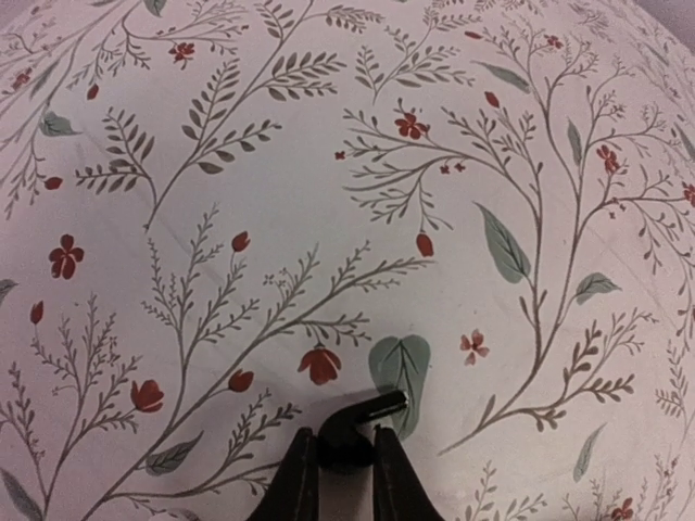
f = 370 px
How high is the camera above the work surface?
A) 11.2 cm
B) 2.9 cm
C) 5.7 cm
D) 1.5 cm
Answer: A)
